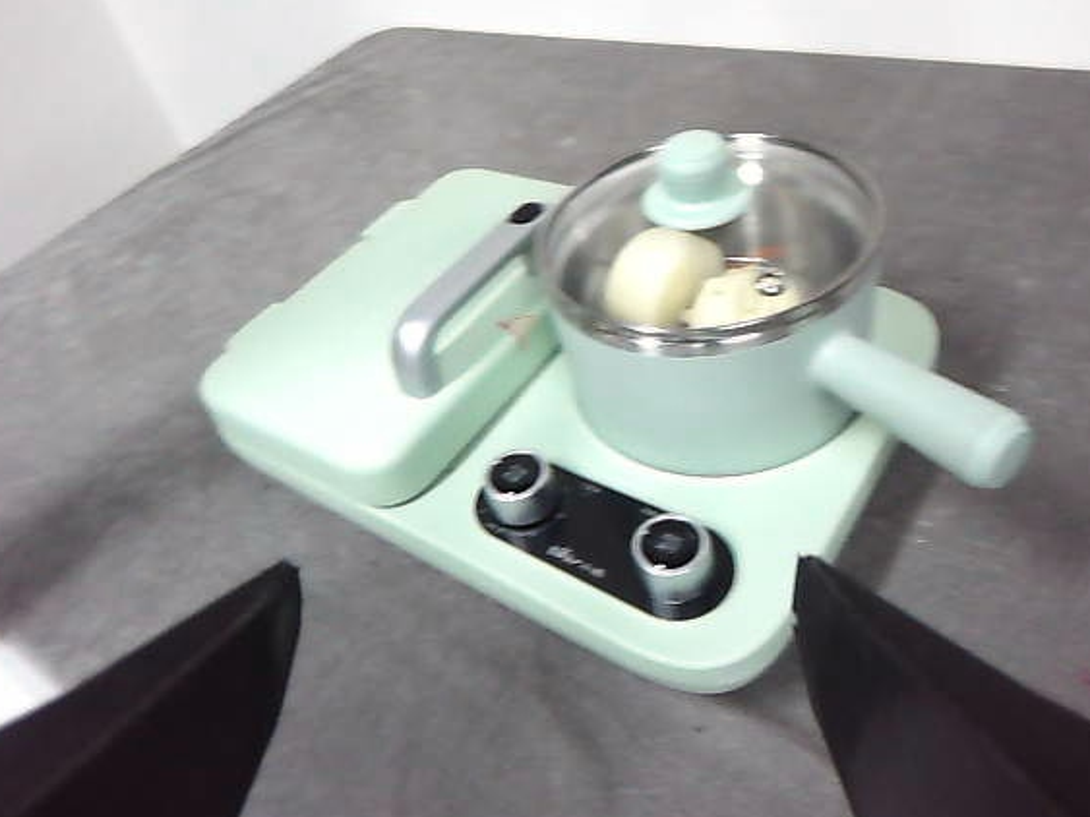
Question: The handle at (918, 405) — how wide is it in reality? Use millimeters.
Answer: 29 millimeters.

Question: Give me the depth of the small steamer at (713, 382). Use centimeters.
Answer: 37.0 centimeters.

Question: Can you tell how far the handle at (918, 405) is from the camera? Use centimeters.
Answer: 34.2 centimeters.

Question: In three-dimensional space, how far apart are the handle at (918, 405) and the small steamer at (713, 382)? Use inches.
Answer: 3.1 inches.

